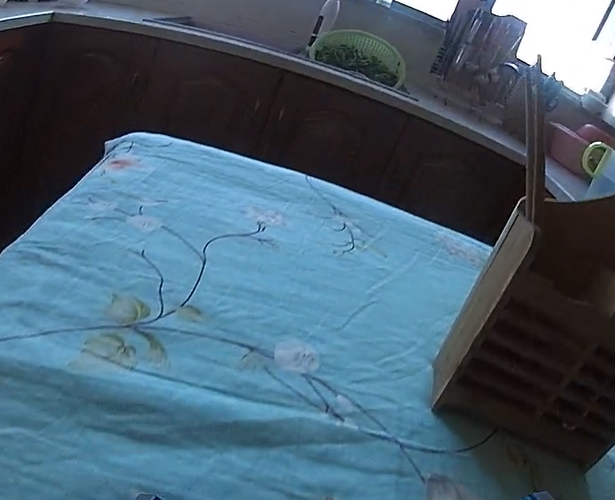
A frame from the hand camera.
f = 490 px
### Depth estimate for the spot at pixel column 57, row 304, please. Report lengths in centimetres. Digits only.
28

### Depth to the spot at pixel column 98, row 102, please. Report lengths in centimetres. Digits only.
127

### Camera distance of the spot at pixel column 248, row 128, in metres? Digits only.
1.31

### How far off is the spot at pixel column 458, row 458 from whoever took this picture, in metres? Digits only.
0.27

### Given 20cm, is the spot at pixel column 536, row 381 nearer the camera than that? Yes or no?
No.

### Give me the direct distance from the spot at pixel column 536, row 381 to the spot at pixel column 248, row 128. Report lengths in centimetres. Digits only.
115

